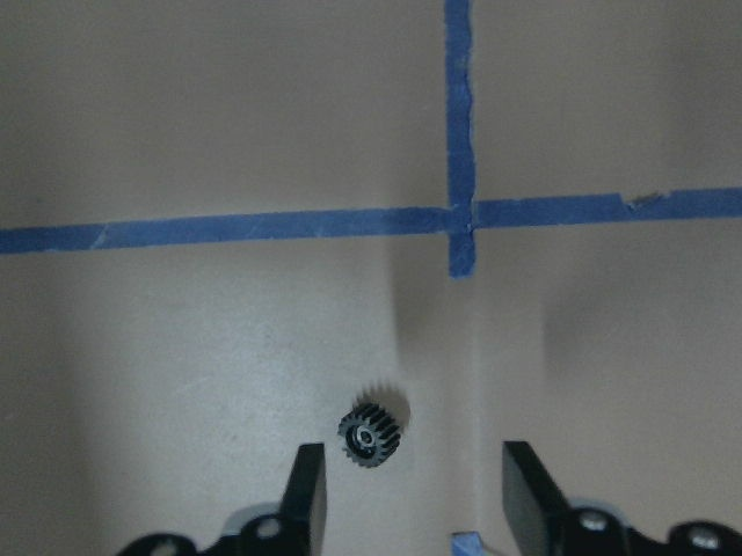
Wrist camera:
| left or right the small black bearing gear | left |
| the small black bearing gear depth (from camera) (centimeters) | 20 |
